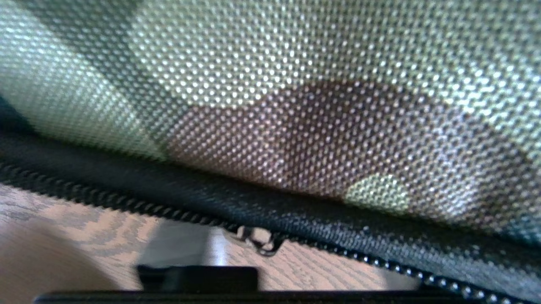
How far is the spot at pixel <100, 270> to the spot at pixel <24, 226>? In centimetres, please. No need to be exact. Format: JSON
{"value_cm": 13}
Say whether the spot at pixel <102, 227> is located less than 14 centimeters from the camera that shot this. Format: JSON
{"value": false}
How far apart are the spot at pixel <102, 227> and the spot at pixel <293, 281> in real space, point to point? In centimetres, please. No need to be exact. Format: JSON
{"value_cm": 23}
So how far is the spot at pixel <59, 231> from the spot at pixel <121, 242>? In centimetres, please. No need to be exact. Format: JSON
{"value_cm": 10}
